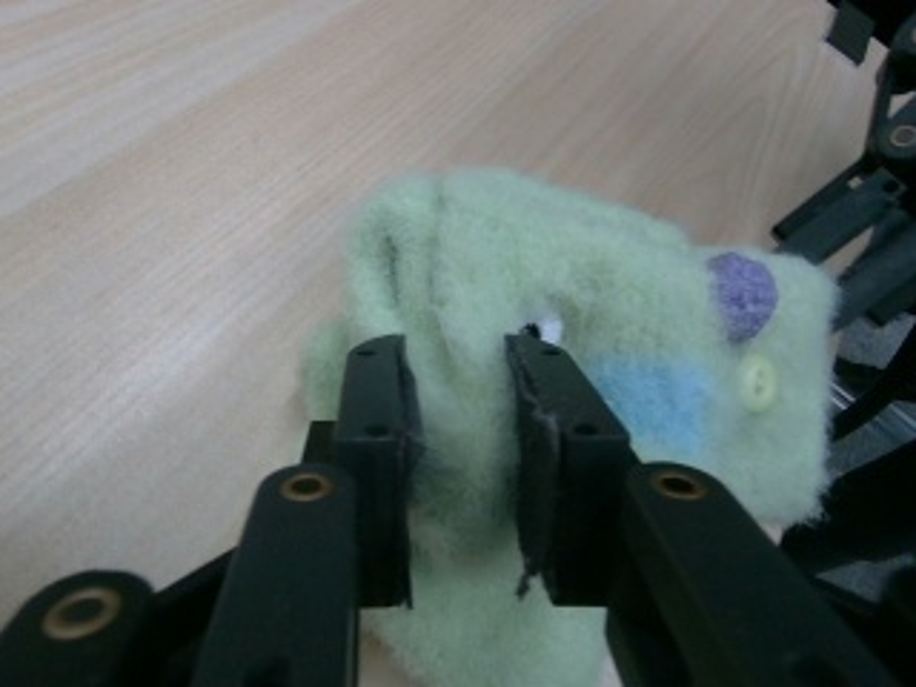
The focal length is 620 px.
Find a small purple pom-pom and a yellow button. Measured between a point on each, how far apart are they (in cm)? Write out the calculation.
Small purple pom-pom: pixel (742, 290), depth ≈ 11.5 cm
Yellow button: pixel (754, 376), depth ≈ 11.9 cm
Difference in the image plane ≈ 1.7 cm
Depth difference = 11.9 - 11.5 = 0.4 cm
Distance = √(difference in the image plane² + depth difference²) = √(1.7² + 0.4²) = 1.7 cm
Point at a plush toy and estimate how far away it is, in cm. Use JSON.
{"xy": [493, 256], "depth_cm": 10.2}
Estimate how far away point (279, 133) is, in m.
0.167
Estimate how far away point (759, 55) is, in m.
0.274
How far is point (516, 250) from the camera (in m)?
0.102
